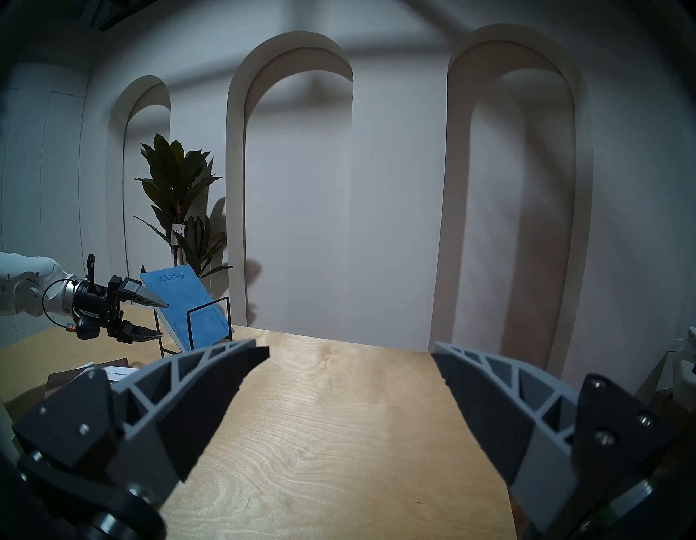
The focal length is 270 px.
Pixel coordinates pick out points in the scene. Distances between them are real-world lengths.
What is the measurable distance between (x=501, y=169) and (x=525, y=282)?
665 millimetres

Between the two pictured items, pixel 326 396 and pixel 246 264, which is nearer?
pixel 326 396

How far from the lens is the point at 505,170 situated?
1400 mm

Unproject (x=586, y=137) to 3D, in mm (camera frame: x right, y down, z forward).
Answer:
(1296, -715, 1140)

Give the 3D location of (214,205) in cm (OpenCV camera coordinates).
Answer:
(-82.7, -42.1, 163.9)

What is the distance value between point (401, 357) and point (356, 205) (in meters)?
1.001

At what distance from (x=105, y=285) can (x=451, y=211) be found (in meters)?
2.835

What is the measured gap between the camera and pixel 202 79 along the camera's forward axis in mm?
1520

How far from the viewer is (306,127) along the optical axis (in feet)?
5.301

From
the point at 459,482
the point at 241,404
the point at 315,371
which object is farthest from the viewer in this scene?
the point at 315,371

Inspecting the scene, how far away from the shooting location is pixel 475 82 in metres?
1.348

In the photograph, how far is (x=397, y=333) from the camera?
1.522m

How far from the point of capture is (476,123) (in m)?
1.392

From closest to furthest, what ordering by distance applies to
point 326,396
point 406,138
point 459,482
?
point 459,482, point 326,396, point 406,138

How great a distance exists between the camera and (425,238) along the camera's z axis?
138.8 cm

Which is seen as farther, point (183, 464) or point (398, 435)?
point (398, 435)

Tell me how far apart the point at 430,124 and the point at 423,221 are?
499mm

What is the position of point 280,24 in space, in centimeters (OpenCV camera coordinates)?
(-38.4, -148.8, 135.3)

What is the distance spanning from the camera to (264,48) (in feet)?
4.754

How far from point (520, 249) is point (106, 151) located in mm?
3131

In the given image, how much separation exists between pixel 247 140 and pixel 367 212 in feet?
3.344

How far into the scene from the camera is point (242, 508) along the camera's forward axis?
263mm

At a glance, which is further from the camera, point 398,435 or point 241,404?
point 241,404
